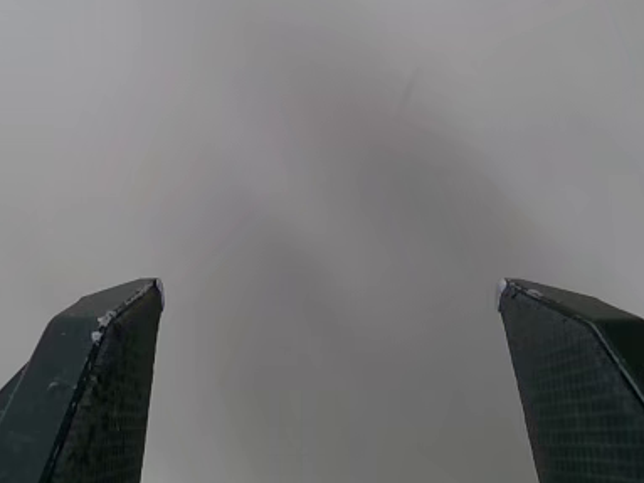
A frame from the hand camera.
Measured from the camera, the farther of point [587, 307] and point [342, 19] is point [342, 19].
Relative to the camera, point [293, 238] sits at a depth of 0.16 meters.
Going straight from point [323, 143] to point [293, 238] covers 0.03 meters.
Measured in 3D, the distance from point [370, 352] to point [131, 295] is 0.07 meters.
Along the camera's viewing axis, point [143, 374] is 0.09 meters out.
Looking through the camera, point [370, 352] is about 0.14 meters away.
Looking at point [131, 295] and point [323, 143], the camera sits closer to point [131, 295].
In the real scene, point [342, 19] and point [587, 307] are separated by 0.14 meters, point to point.
